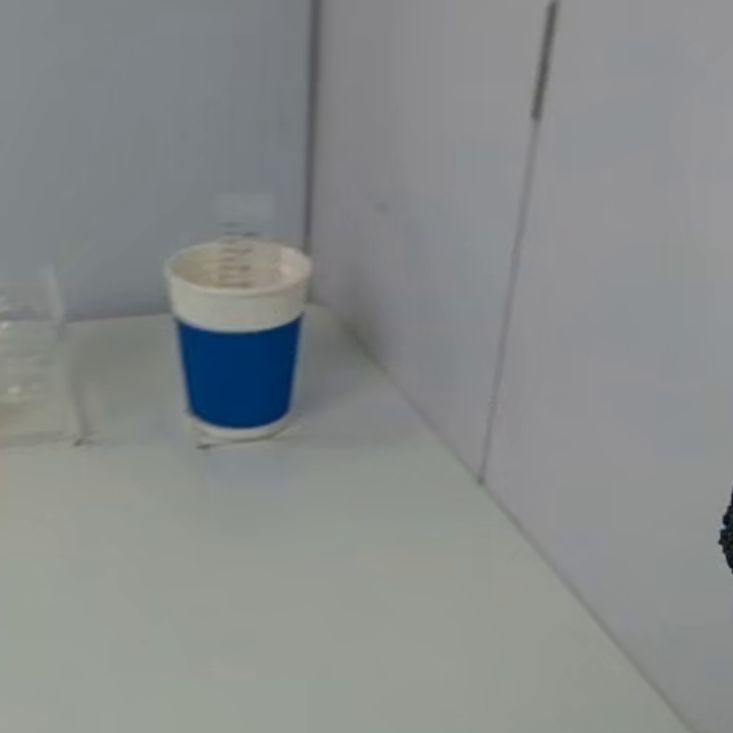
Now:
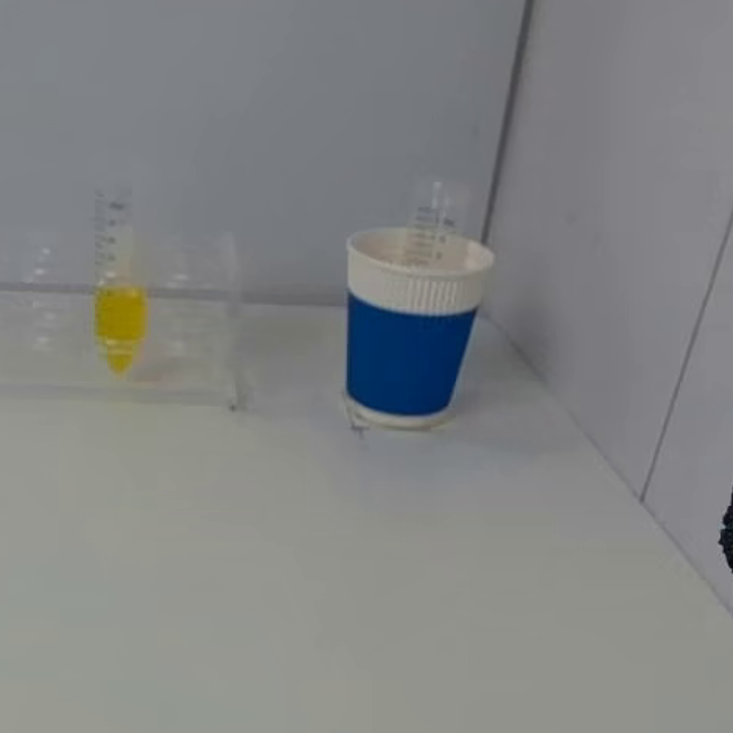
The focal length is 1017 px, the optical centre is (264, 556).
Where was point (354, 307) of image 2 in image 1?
[183, 331]
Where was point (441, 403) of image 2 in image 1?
[281, 411]
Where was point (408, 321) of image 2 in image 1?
[237, 339]
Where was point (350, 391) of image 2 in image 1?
[193, 410]
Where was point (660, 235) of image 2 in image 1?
[463, 227]
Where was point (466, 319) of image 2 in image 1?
[293, 327]
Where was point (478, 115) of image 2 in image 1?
[281, 108]
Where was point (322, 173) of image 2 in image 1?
[136, 184]
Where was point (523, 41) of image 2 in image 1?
[313, 30]
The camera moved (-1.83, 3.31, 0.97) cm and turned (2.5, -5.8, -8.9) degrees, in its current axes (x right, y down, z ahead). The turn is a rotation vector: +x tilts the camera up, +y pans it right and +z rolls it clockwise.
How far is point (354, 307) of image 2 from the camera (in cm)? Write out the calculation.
Same point in image 1: (183, 331)
Lens distortion: small
Without the rotation = (183, 331) rotated by (-2.5, 5.8, 8.9) degrees = (318, 375)
Disparity in y = 375 - 307 = 68 px
Pixels from centre = 375 - 556 = -181 px
Depth = (focal length × move down - pixels from centre × move ahead) / disparity = (1017 × 3.31 - (-181) × 0.97) / 68 = (3366.27 - (-175.57)) / 68 = 3541.84 / 68 = 52.1 cm
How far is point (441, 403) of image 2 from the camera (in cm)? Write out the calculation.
Same point in image 1: (281, 411)
Lens distortion: small
Without the rotation = (281, 411) rotated by (-2.5, 5.8, 8.9) degrees = (403, 467)
Disparity in y = 467 - 403 = 64 px
Pixels from centre = 467 - 556 = -89 px
Depth = (focal length × move down - pixels from centre × move ahead) / disparity = (1017 × 3.31 - (-89) × 0.97) / 64 = (3366.27 - (-86.33)) / 64 = 3452.6 / 64 = 53.9 cm
